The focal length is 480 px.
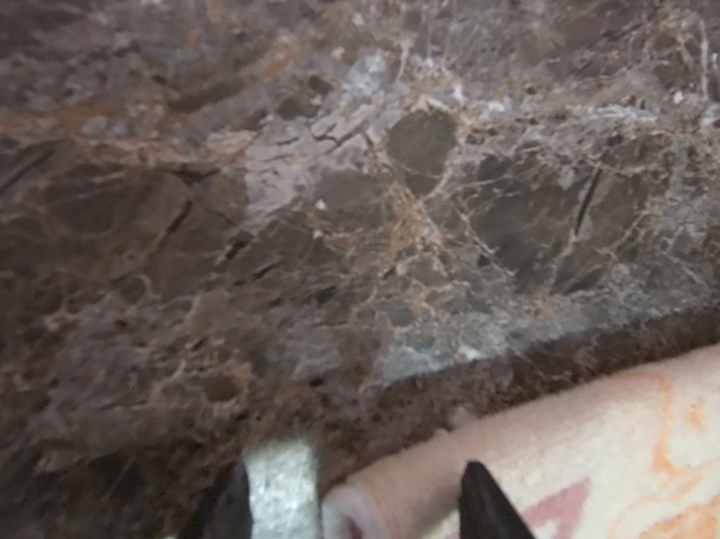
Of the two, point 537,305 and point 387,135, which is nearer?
point 387,135

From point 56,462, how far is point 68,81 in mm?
62

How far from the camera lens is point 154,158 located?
0.082m

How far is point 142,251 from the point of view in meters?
0.085

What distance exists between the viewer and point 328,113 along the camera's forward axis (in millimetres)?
91

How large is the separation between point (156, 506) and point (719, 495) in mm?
155

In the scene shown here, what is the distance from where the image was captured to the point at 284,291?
9.6cm

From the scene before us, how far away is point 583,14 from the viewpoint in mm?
108

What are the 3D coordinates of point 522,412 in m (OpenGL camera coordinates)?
(0.038, -0.031, -0.118)

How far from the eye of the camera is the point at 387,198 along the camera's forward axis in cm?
10.0

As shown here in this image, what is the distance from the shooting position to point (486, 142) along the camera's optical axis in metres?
0.106

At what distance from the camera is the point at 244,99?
8.5 cm

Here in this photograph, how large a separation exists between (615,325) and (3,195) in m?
0.142

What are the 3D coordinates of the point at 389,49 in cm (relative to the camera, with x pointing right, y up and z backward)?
(0.6, 4.1, -9.3)

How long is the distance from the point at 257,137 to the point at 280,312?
32 millimetres

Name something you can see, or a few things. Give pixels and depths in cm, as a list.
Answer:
- cream towel (649,493): 13.4 cm

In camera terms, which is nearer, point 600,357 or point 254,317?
point 254,317

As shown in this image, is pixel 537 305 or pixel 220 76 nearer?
pixel 220 76
